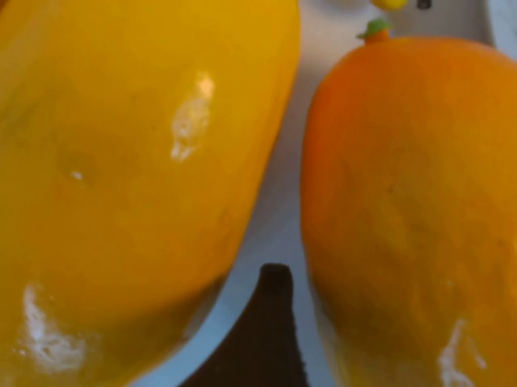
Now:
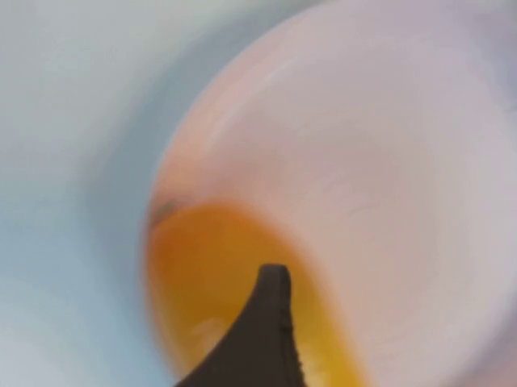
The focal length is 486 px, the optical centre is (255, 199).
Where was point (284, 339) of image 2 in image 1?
on the gripper
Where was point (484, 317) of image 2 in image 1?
out of view
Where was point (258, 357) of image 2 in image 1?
on the gripper
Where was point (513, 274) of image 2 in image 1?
out of view
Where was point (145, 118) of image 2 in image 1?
out of view
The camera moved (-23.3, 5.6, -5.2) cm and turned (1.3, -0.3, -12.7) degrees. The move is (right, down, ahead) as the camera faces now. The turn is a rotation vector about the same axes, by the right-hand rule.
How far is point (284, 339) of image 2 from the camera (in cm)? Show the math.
In image 1: it moves with the camera, so can't triangulate
Estimated depth ~ 8.0 cm
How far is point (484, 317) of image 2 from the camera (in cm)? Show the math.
In image 1: out of view, so can't triangulate
Estimated depth ~ 21.7 cm
